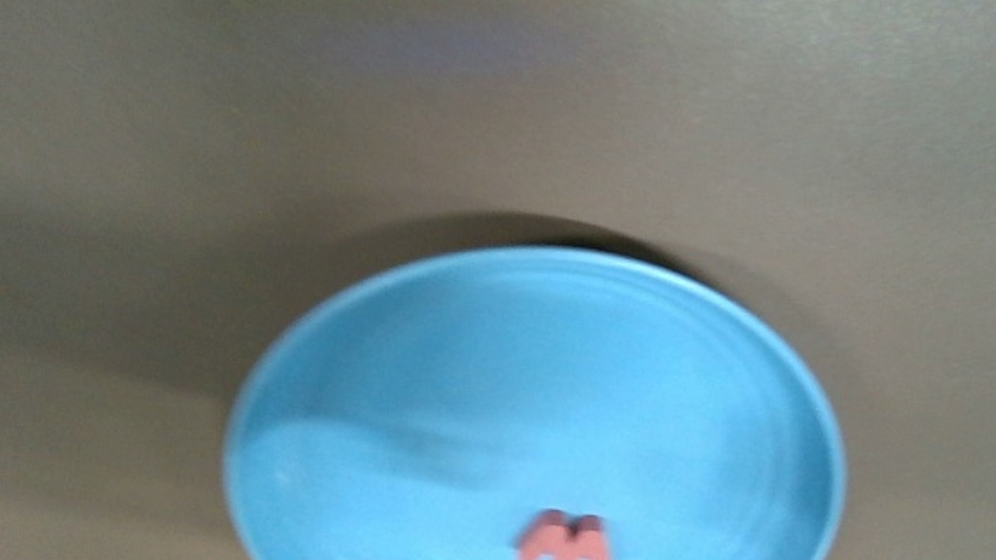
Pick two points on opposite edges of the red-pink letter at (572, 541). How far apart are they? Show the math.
Real size ≈ 3.3 cm
Opposite edges: (520, 536), (609, 545)
Size in pixels = √((609 − 520)² + (545 − 536)²) = 89 px
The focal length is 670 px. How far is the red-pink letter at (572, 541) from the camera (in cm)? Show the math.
Depth = focal length × real size ÷ size in pixels = 670 × 3.3 ÷ 89 = 24.8 cm
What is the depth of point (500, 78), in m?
0.169
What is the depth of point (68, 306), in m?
0.206
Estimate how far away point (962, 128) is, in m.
0.173
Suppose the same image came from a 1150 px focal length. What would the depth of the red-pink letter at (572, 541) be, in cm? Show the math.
Depth = focal length × real size ÷ size in pixels = 1150 × 3.3 ÷ 89 = 42.6 cm
